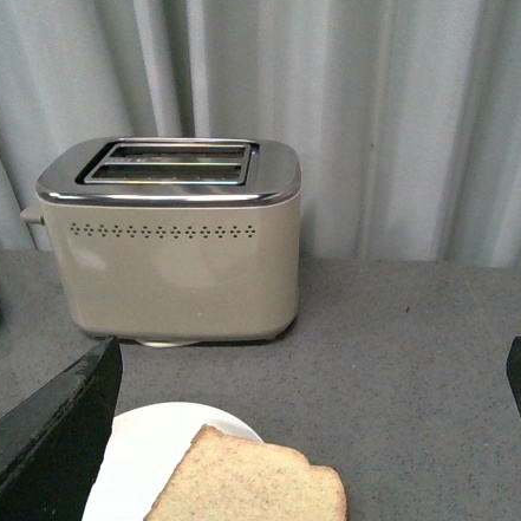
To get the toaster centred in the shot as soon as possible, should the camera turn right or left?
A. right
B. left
B
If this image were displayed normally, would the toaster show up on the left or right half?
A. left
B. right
A
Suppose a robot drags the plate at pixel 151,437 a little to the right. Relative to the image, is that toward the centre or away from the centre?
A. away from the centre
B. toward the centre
B
